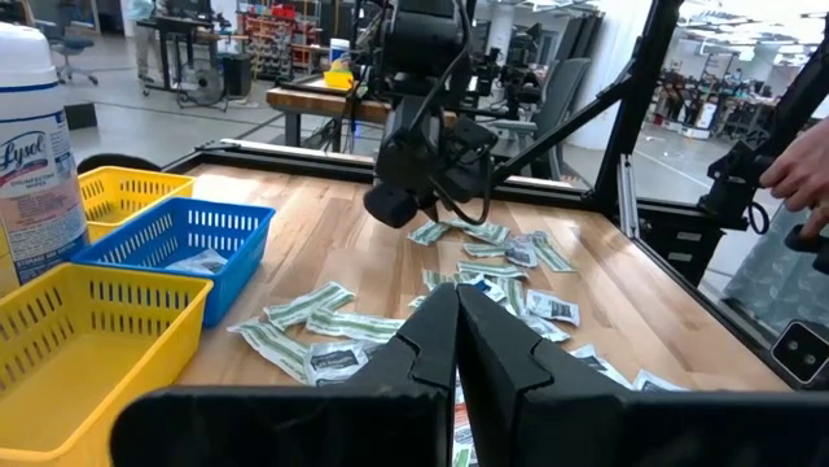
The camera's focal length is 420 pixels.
Which way should the camera turn, right or left, for the yellow bin at (101,323) to still be visible after whatever is at the centre of the current view has left the frame?

left

Turned upside down by a half turn, would the image show the blue bin at (188,226) in its left half?

no

To measure how far the pale green-and-white strip packet at (329,297) is from the gripper, holding the tape's zero end at the pale green-and-white strip packet at (329,297), which way would the tape run as seen from the camera, left or right?

right

Is the pale green-and-white strip packet at (329,297) in the direction the gripper goes when it moves right in the camera image?

no

